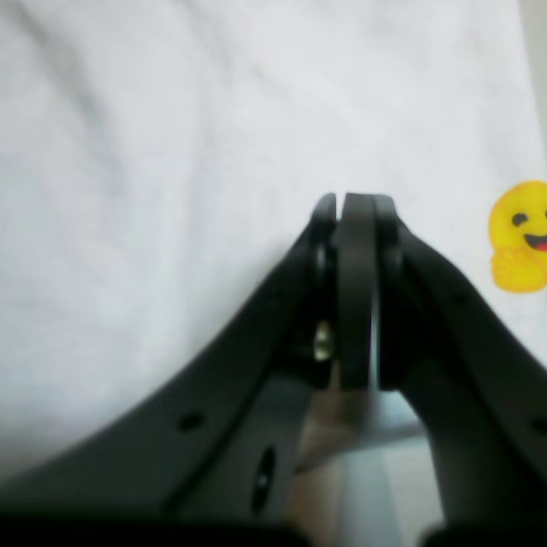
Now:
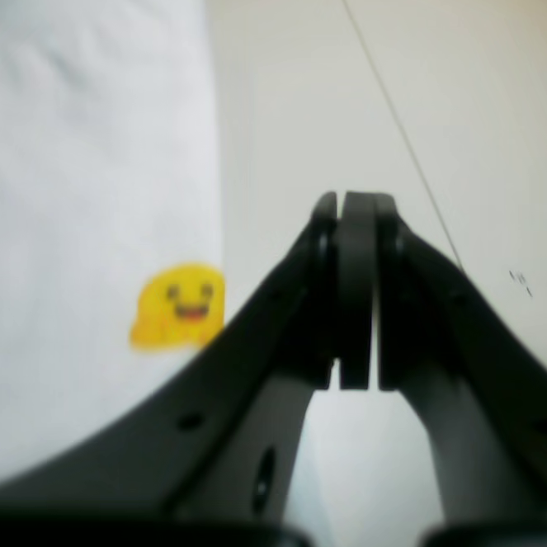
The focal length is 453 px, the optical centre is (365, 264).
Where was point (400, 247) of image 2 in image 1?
on the gripper
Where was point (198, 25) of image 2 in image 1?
out of view
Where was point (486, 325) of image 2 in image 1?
on the gripper
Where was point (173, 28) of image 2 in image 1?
out of view
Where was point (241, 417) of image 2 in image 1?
on the gripper
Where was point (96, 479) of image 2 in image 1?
on the gripper
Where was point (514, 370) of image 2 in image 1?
on the gripper
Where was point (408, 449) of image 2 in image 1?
out of view
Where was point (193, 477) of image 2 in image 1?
on the gripper
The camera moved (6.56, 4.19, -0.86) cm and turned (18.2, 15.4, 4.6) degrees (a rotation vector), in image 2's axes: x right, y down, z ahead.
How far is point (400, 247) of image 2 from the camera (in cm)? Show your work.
Same point in image 1: it moves with the camera, so can't triangulate
Depth by eye: about 9.5 cm
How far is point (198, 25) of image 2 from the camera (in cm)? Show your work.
Same point in image 1: out of view, so can't triangulate
Depth by eye: about 26.5 cm
